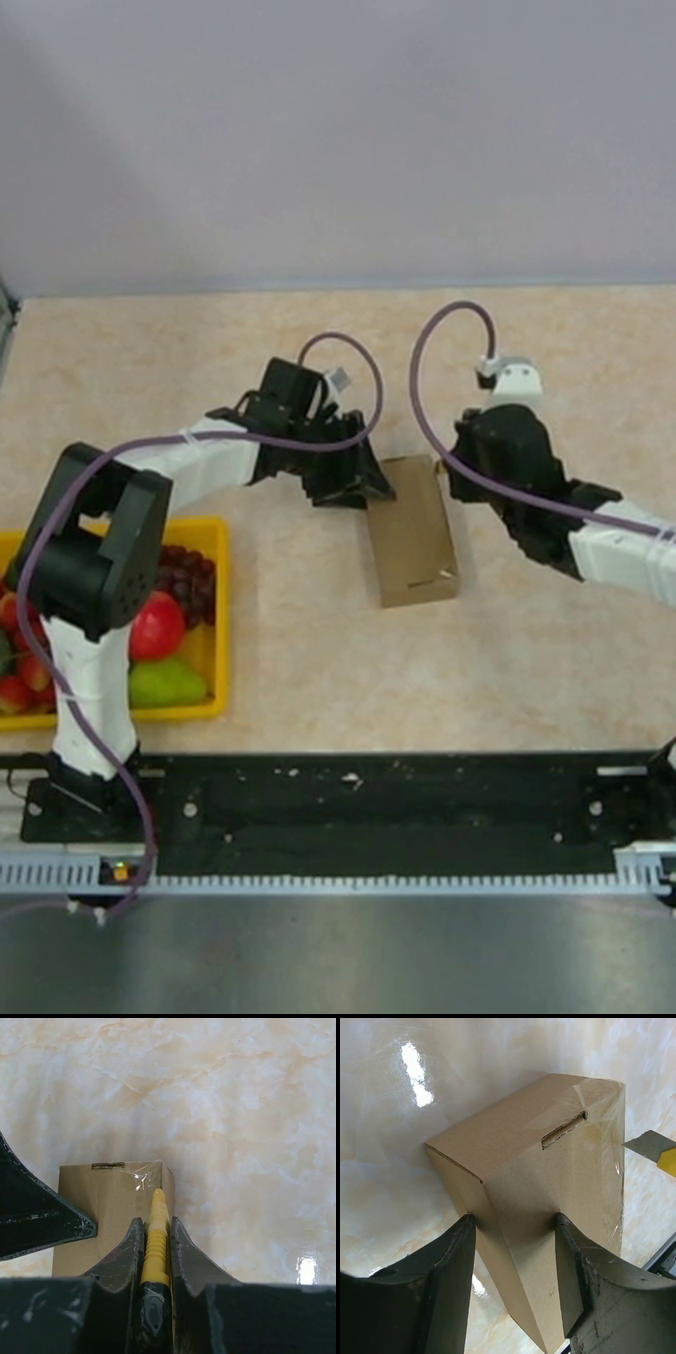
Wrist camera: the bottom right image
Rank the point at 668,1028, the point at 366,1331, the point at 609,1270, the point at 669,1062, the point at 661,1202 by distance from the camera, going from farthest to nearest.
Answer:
1. the point at 661,1202
2. the point at 669,1062
3. the point at 668,1028
4. the point at 609,1270
5. the point at 366,1331

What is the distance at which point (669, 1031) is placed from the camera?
0.237 metres

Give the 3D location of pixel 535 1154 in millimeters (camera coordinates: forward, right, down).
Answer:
(111, 11, -13)

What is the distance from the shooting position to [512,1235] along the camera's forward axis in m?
0.123

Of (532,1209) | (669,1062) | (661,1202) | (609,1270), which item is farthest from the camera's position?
(661,1202)

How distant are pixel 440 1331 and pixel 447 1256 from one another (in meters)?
0.022

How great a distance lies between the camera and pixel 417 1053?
117 mm

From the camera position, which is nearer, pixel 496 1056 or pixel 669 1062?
pixel 496 1056

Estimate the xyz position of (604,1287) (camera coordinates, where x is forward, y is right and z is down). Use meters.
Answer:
(0.062, 0.022, 0.023)

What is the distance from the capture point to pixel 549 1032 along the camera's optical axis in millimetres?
156

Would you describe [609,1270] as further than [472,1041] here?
No

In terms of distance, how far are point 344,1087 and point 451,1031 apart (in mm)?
51

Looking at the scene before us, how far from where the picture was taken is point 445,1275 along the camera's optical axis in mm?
85

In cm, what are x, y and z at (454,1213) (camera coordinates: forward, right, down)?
(16.3, -3.2, 1.6)

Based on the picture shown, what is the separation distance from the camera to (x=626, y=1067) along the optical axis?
0.713 feet

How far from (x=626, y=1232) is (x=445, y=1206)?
0.931 ft

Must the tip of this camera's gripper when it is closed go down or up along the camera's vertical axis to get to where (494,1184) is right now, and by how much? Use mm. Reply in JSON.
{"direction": "up", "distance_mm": 20}

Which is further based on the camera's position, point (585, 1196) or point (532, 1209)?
point (585, 1196)

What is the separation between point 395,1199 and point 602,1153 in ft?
0.355

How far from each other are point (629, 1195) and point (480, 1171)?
26.3 cm

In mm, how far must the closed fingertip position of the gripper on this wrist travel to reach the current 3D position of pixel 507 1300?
94

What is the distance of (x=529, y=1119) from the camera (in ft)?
0.408

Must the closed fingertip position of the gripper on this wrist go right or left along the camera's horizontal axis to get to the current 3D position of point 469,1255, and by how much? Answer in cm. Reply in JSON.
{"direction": "left", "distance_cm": 2.1}

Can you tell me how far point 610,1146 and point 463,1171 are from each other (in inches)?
3.27

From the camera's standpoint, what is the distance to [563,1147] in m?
0.121

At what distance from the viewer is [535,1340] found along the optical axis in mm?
207

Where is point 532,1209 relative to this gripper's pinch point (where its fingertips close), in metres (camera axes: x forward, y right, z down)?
(-0.024, 0.008, -0.009)
